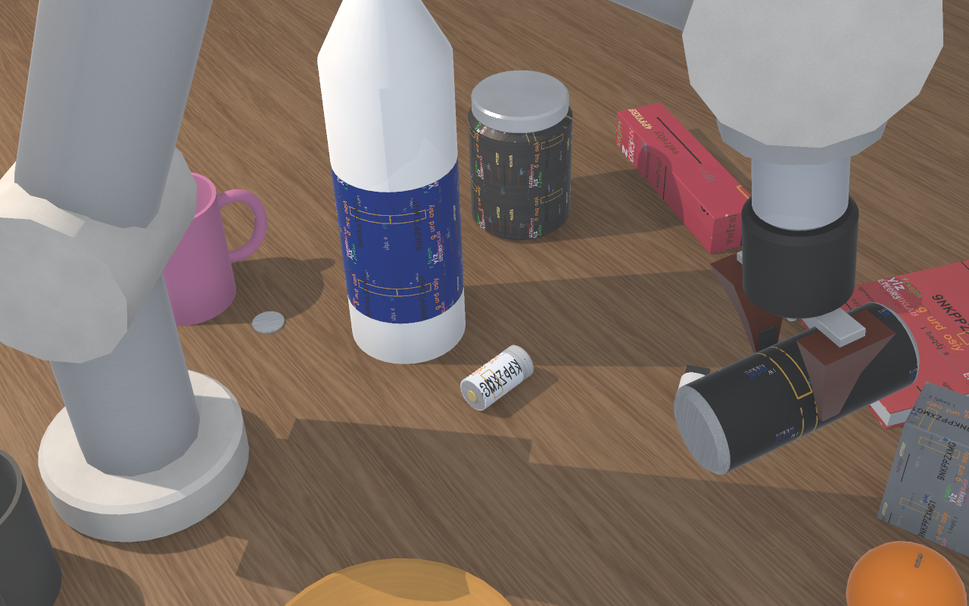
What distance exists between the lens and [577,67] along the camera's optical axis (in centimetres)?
121.4

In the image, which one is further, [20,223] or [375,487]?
[375,487]

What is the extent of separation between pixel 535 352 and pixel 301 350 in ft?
0.58

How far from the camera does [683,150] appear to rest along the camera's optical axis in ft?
3.35

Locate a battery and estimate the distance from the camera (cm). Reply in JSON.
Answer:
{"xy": [496, 377], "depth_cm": 82.4}

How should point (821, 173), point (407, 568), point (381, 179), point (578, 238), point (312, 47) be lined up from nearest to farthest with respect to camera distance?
point (821, 173)
point (407, 568)
point (381, 179)
point (578, 238)
point (312, 47)

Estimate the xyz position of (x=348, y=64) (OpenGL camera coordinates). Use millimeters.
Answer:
(-84, 148, -725)

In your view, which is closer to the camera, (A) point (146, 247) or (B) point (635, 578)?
(A) point (146, 247)

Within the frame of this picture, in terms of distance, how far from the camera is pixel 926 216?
1.00 metres

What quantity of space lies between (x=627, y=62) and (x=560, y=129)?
325mm

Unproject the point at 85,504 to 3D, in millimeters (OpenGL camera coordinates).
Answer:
(-250, -126, -730)

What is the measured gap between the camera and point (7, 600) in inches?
26.55

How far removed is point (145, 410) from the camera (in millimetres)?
717

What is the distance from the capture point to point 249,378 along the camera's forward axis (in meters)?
0.86

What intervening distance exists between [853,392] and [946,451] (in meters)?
0.09

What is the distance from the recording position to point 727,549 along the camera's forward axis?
73.2cm

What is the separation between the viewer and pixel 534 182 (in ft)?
3.10

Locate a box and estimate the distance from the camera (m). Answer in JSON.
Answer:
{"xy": [683, 175], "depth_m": 0.990}

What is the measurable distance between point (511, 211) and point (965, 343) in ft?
1.19
